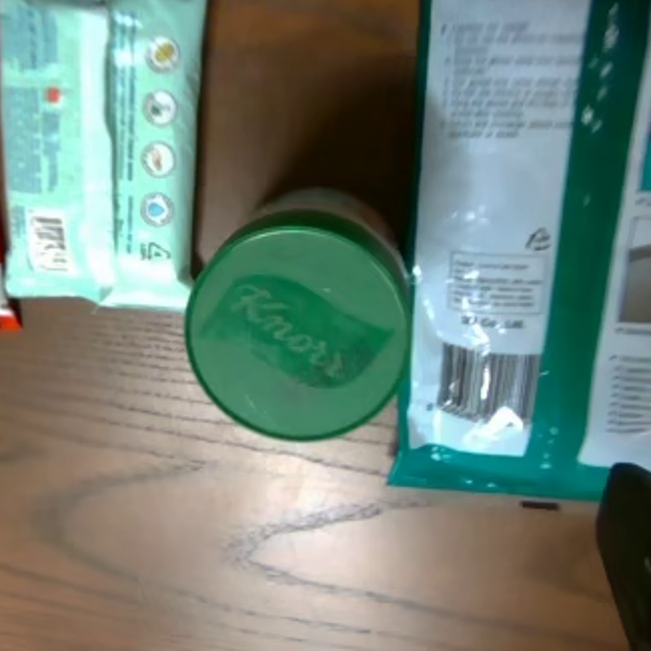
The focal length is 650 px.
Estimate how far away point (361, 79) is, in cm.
24.3
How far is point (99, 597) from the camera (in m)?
0.327
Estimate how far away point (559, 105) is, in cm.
22.0
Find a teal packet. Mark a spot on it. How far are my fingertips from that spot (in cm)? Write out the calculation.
Where the fingertips would meet: at (259, 526), depth ≈ 9.5 cm
Teal packet: at (99, 29), depth ≈ 23.0 cm
Ahead = object depth − fingertip depth = 23.0 − 9.5 = 13.5 cm
Right of the fingertips ≈ -5.7 cm
Down from the fingertips ≈ -12.6 cm
Straight-line distance = √(ahead² + right² + down²) = √(13.5² + (-5.7)² + (-12.6)²) = 19.3 cm
